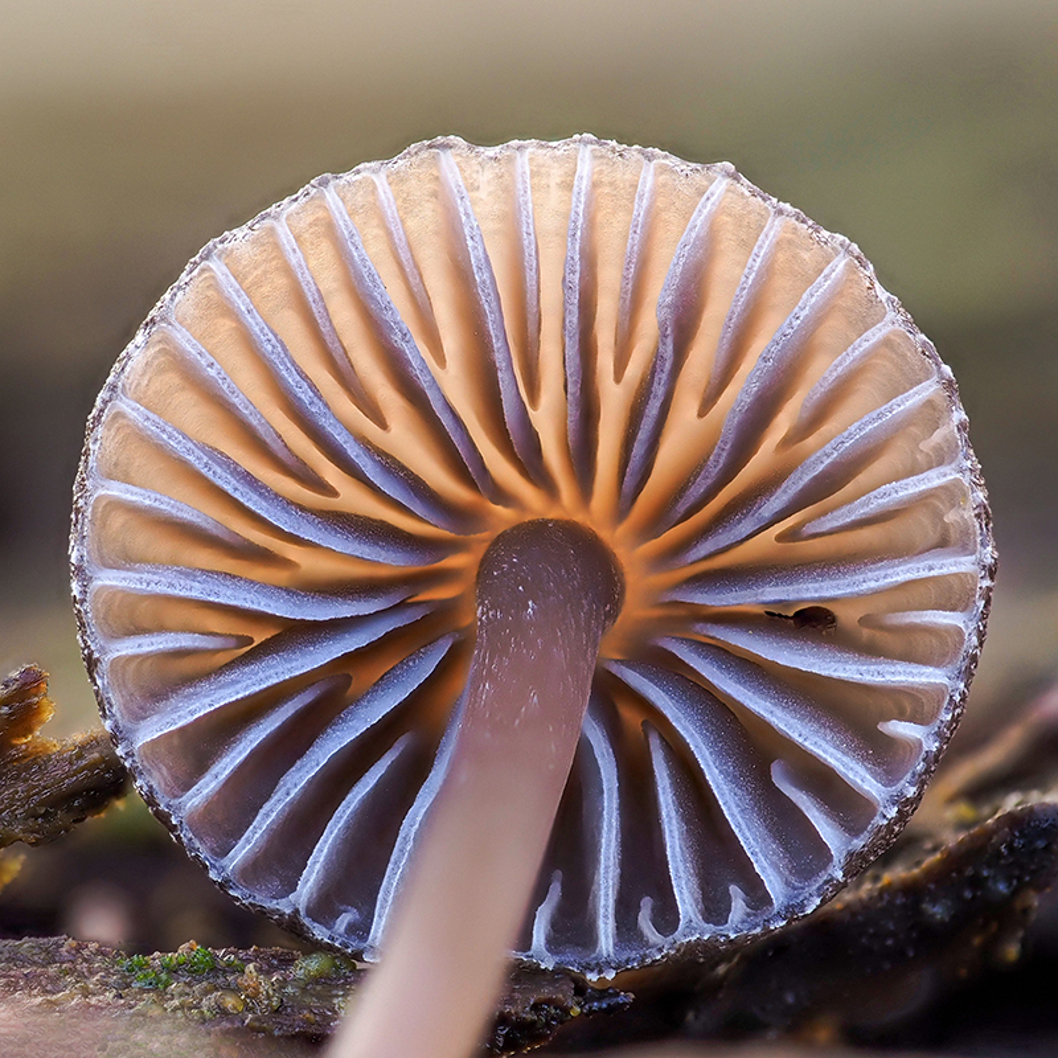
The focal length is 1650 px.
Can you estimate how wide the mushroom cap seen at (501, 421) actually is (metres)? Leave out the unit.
0.012
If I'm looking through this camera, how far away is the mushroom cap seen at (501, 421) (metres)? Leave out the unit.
0.022
